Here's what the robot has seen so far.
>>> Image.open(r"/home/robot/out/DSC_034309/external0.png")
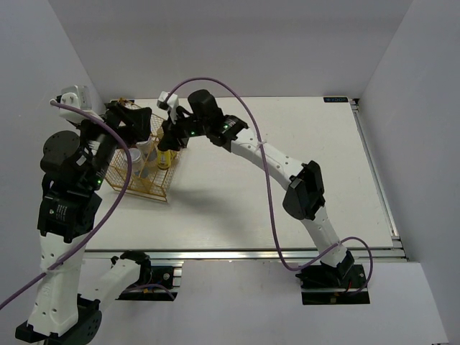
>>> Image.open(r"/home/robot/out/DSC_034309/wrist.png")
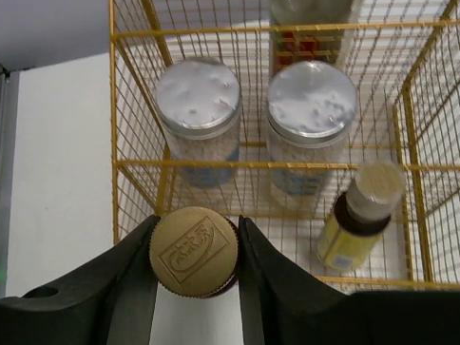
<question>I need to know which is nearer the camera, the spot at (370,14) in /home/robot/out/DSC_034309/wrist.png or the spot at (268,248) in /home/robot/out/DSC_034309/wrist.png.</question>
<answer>The spot at (268,248) in /home/robot/out/DSC_034309/wrist.png</answer>
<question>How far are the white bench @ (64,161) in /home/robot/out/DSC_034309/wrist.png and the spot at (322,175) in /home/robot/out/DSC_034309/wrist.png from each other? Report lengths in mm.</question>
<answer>326 mm</answer>
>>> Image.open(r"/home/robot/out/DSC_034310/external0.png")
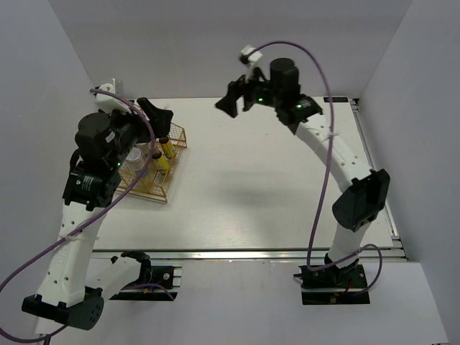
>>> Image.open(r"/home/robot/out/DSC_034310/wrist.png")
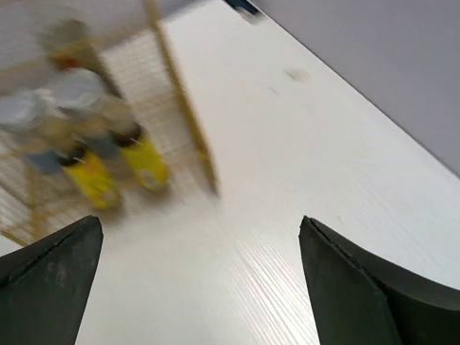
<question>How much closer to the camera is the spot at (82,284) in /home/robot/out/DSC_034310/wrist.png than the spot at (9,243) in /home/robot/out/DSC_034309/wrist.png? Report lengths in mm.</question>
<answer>295 mm</answer>
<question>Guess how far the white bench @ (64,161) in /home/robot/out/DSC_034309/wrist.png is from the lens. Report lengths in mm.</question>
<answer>456 mm</answer>
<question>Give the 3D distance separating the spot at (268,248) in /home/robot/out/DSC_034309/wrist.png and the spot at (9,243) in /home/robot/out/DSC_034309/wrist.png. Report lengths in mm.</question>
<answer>417 mm</answer>
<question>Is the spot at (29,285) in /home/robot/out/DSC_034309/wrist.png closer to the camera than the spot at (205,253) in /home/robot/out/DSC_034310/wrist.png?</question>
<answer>Yes</answer>
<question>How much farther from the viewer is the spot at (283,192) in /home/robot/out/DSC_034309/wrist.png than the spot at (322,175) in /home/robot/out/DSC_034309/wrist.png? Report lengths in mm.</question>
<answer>49 mm</answer>
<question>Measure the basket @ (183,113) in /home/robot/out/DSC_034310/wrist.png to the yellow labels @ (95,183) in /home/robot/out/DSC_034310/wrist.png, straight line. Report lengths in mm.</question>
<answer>209 mm</answer>
